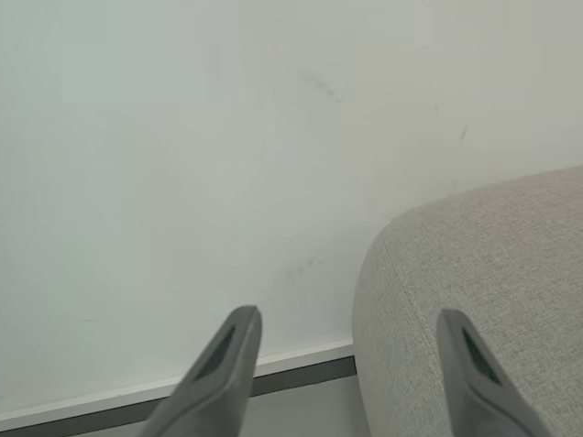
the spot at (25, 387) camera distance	65.2 cm
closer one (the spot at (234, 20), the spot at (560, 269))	the spot at (560, 269)
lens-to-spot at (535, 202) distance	34.2 cm
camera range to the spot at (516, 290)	26.1 cm
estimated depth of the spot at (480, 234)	32.6 cm
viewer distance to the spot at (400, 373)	28.3 cm
